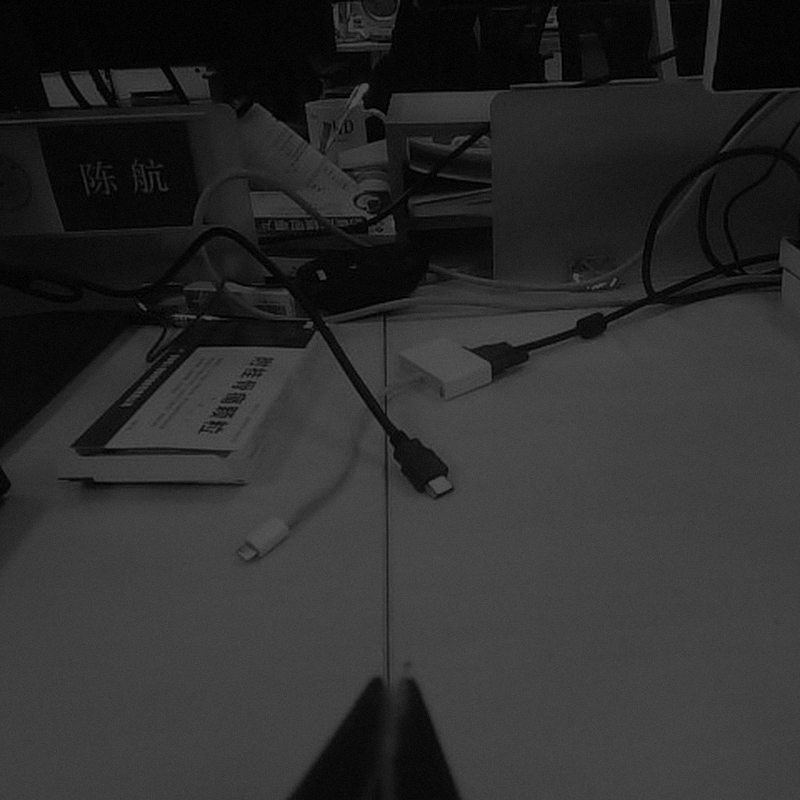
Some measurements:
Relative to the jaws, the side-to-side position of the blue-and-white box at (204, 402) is 6 inches to the left.
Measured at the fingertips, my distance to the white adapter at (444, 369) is 16 inches.
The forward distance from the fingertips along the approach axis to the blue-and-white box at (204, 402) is 13 inches.
